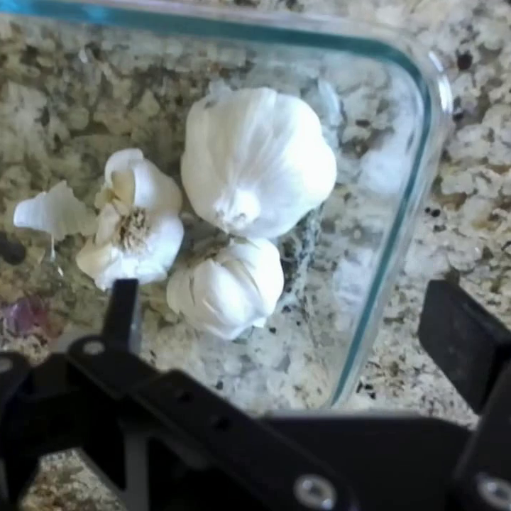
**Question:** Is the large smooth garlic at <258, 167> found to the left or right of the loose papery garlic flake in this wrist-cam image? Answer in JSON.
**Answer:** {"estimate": "right"}

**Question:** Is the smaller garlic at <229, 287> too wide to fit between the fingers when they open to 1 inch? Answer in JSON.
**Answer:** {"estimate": true}

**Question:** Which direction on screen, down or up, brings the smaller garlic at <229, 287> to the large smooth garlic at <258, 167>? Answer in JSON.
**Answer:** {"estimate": "up"}

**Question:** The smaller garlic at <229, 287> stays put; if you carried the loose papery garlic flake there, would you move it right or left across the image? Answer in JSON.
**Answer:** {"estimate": "right"}

